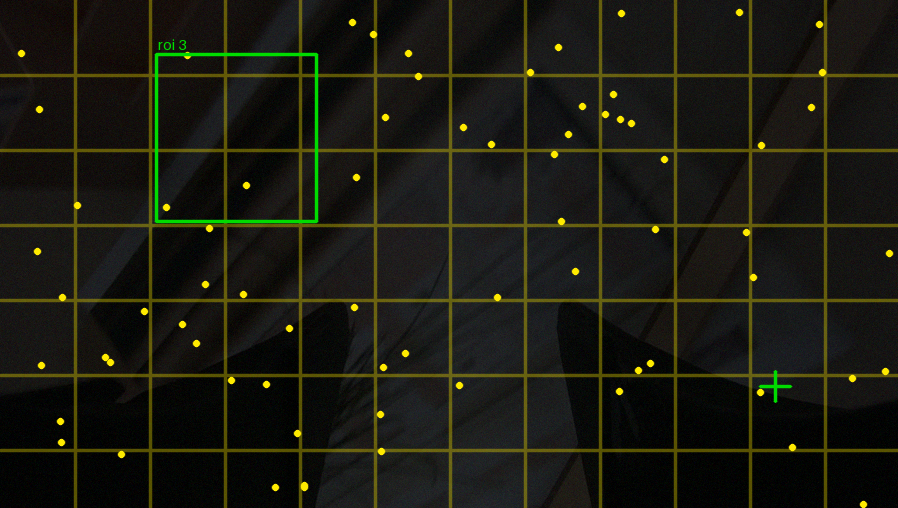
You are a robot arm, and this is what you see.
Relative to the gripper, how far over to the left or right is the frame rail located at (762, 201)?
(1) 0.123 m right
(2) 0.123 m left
(1)
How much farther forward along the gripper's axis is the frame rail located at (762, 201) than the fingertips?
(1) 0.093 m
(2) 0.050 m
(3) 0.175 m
(2)
